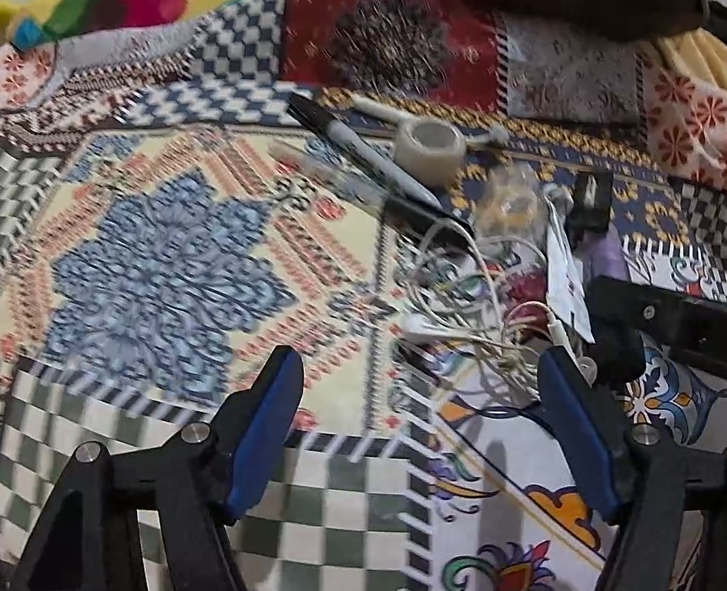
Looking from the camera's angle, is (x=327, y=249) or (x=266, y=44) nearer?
(x=327, y=249)

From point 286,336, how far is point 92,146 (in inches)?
8.29

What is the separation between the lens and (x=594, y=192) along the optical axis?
0.20m

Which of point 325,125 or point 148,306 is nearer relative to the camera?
point 148,306

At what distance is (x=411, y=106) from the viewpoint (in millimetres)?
255

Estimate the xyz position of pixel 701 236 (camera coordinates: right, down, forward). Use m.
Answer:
(0.340, -0.050, 0.299)

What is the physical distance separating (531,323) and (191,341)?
5.82 inches

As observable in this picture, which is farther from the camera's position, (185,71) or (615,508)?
(185,71)

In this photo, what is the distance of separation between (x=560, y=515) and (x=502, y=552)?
0.092 feet

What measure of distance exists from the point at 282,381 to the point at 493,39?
0.34 m

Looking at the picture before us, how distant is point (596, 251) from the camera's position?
0.598 ft

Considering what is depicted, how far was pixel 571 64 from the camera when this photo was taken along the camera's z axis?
0.29 meters

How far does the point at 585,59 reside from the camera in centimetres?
29.0

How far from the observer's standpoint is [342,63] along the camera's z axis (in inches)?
12.56

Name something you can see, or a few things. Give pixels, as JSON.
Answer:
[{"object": "clear wrapper", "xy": [508, 207]}]

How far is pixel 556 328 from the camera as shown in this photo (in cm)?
14.3

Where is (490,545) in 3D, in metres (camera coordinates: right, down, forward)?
(0.043, 0.094, 0.123)

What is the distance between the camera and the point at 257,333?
0.539ft
